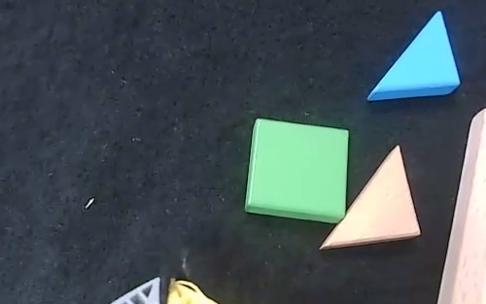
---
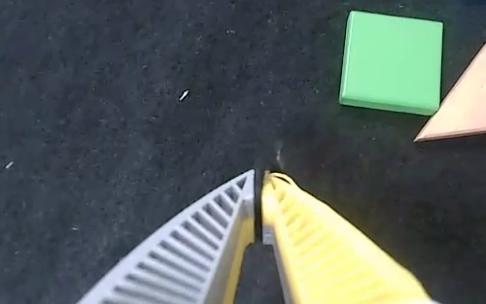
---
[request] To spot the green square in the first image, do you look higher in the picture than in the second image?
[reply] no
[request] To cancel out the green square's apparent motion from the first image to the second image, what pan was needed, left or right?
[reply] right
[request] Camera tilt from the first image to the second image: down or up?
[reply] down
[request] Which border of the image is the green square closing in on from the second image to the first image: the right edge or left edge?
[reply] left edge
